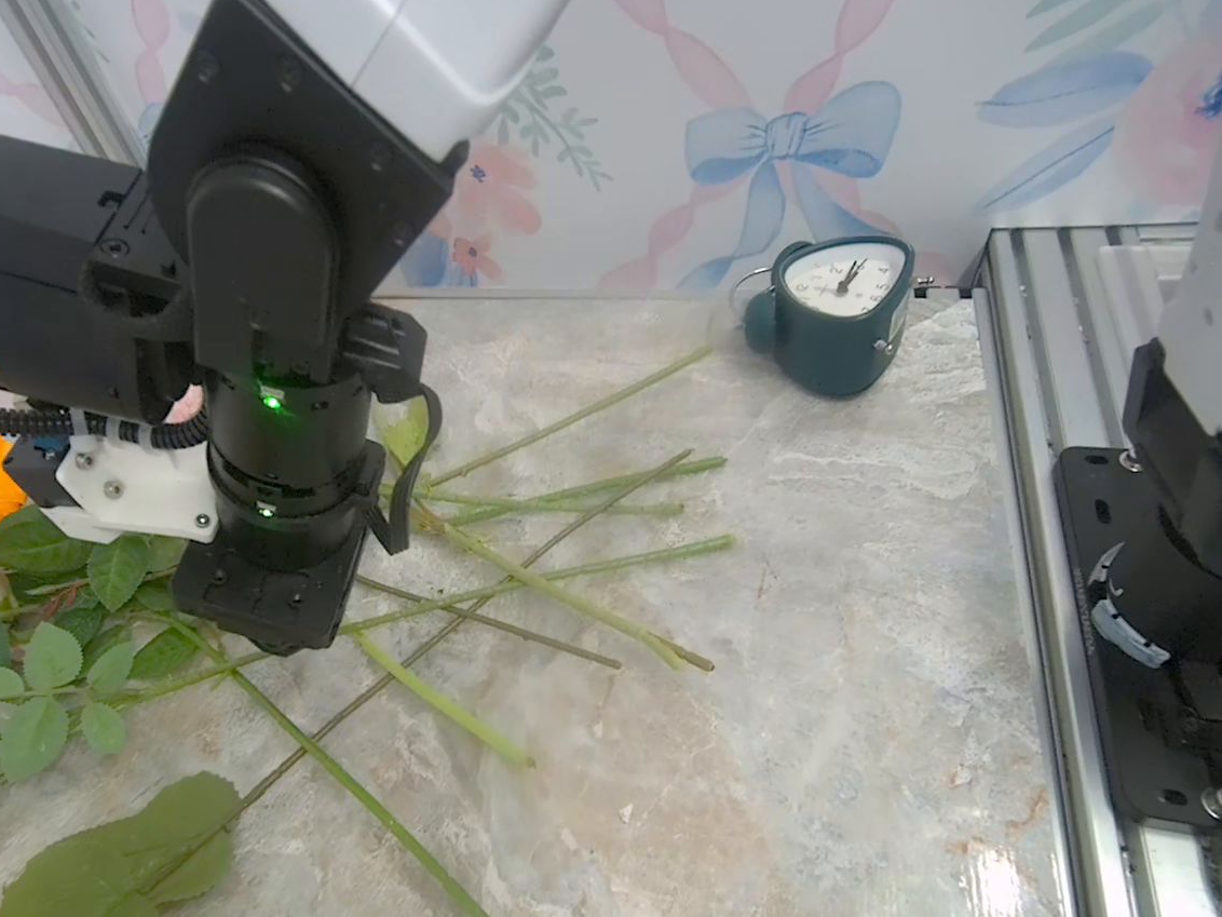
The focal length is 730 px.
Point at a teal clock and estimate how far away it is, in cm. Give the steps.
Position in the image: (827, 310)
Edge pixels: (811, 389), (838, 239)
Size in pixels = sqrt((838 - 811)**2 + (389 - 239)**2) = 152 px
Actual size ~ 9.3 cm
Distance from the camera = focal length * actual size / size in pixels = 730 * 9.3 / 152 = 44.7 cm
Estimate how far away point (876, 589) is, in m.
0.39
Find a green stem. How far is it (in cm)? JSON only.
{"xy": [460, 895], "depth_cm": 33.1}
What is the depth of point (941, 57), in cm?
45.3
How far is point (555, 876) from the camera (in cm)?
33.5
